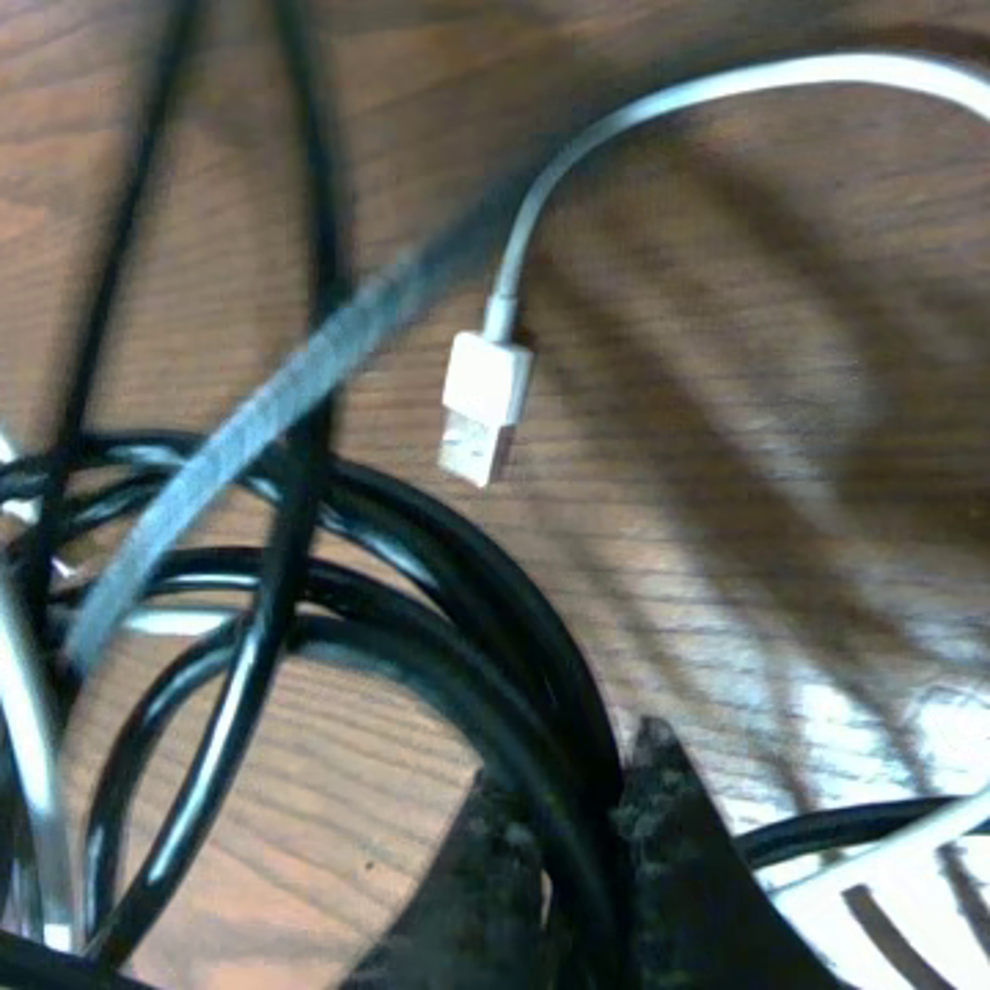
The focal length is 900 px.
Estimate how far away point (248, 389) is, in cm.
20.7
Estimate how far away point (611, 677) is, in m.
0.155
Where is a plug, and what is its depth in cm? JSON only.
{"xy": [490, 367], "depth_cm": 15.9}
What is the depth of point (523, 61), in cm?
15.2
